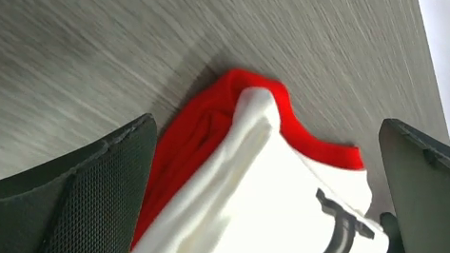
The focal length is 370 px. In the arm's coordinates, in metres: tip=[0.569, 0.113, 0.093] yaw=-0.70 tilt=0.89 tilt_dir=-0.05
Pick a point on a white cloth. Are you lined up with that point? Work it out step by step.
White cloth: at (245, 220)
Spot straight below the gripper: (177, 75)
Offset right in the picture ~ 0.003 m
Offset up in the picture ~ -0.066 m
Picture right, in the arm's axes = (cos(yaw), sin(yaw)) = (cos(-0.70), sin(-0.70)) = (0.765, -0.644)
Picture up, in the arm's axes = (-sin(yaw), cos(yaw)) = (0.644, 0.765)
Move = offset right * picture right + offset up * picture up = 0.003 * (0.765, -0.644) + (-0.066) * (0.644, 0.765) = (-0.040, -0.052) m
Target = tip + move = (0.569, 0.113) + (-0.040, -0.052) = (0.529, 0.061) m
Distance to move = sqrt((-0.040)**2 + (-0.052)**2) = 0.066 m
Lined up (within 0.02 m)? 0.066 >= 0.02, so no
